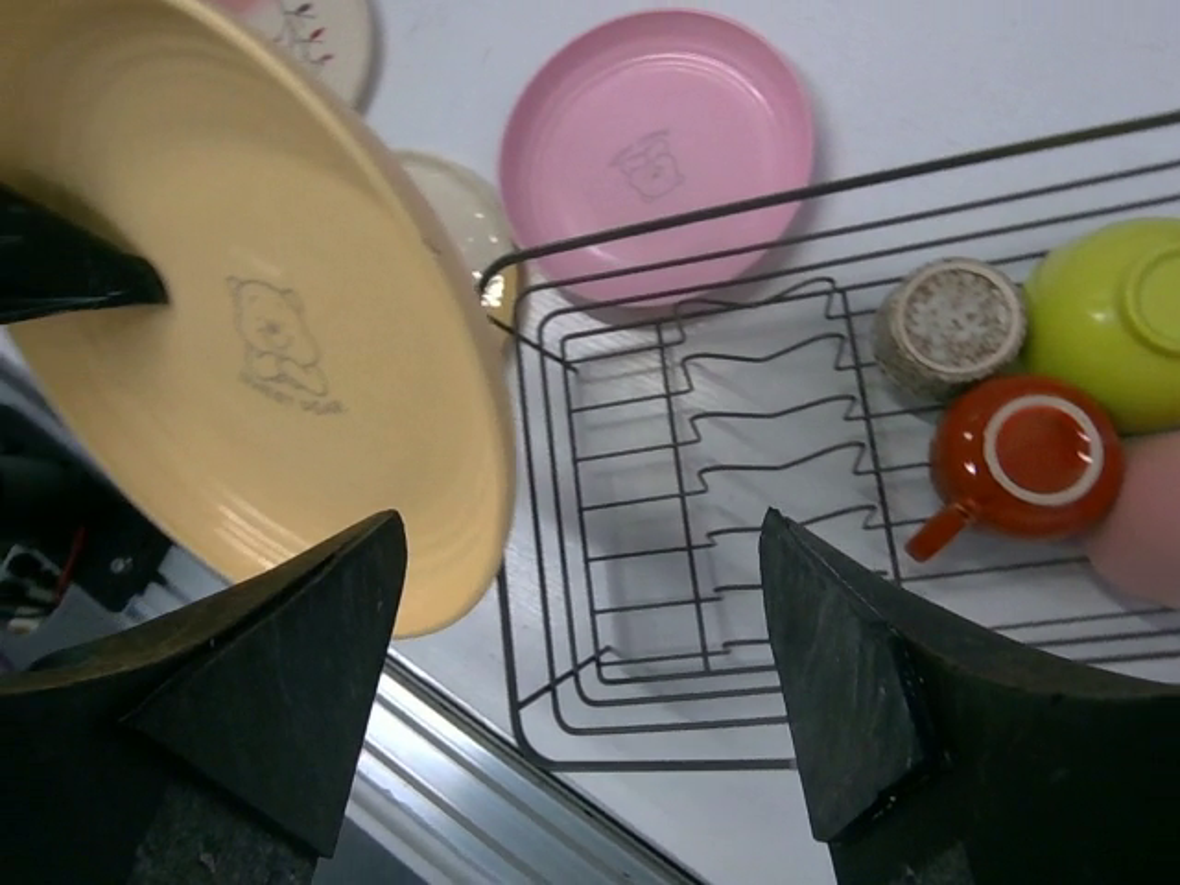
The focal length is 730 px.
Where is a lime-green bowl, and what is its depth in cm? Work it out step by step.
Pixel: (1103, 294)
Endpoints: (1101, 229), (1101, 402)
Apparent size = 402 - 229 = 173 px
Real size: about 8.7 cm
Distance = focal length * real size / apparent size = 730 * 8.7 / 173 = 36.7 cm
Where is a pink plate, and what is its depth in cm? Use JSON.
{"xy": [670, 111], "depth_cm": 47.5}
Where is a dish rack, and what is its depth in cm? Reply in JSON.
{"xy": [670, 423], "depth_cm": 44.1}
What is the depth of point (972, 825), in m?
0.06
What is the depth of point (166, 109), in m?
0.18
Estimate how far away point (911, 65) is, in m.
0.45
